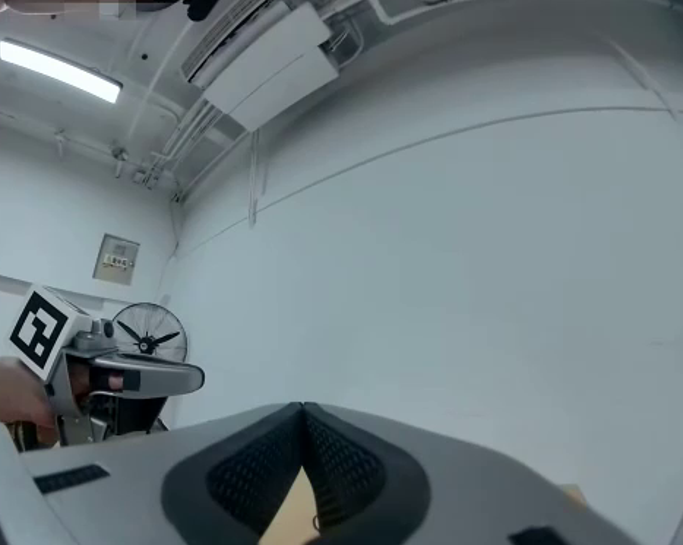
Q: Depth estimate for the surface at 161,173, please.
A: about 2.091m
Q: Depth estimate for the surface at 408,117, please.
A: about 1.090m
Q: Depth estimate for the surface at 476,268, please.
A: about 0.745m
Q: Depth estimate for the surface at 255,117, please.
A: about 1.495m
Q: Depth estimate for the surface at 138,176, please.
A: about 1.983m
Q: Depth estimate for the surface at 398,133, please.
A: about 1.092m
